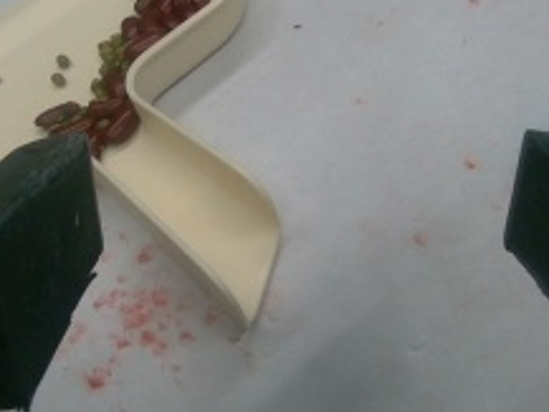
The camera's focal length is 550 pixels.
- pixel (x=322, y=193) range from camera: 0.164 m
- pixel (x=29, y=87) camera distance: 0.211 m
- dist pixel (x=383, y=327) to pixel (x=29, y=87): 0.161 m
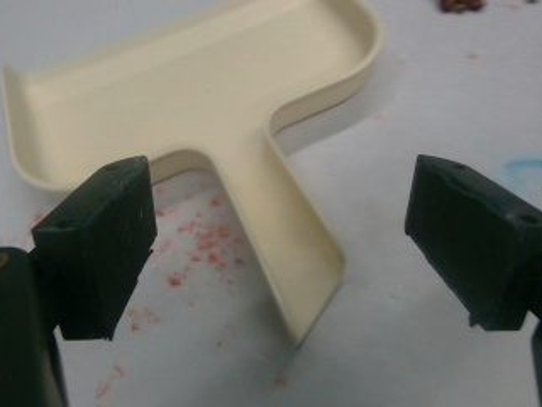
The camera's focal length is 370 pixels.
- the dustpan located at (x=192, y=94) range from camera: 0.188 m
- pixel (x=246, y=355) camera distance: 0.129 m
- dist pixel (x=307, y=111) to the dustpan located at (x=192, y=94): 0.061 m
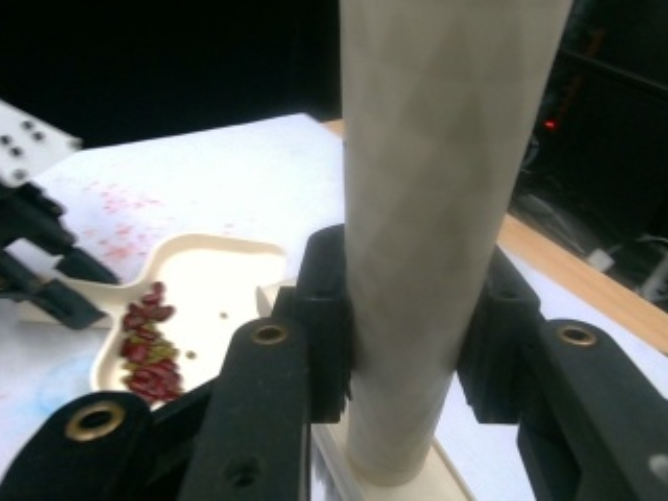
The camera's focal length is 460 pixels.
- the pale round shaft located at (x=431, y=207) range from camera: 0.059 m
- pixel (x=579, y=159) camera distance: 1.788 m
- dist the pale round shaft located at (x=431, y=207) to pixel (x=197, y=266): 0.357 m
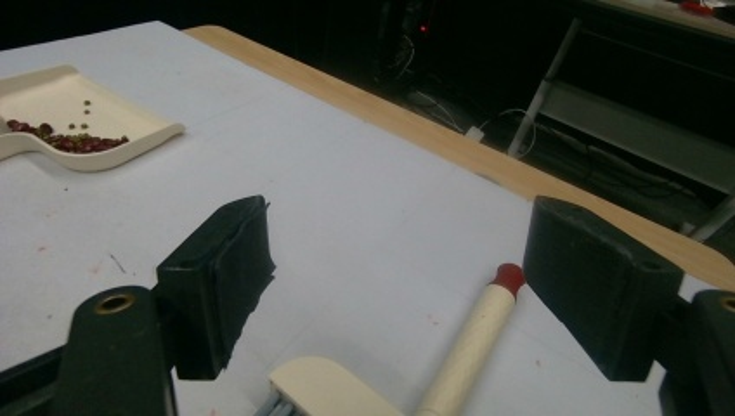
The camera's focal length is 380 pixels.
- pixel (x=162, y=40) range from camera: 0.528 m
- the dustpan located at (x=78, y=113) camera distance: 0.377 m
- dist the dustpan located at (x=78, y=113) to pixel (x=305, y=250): 0.288 m
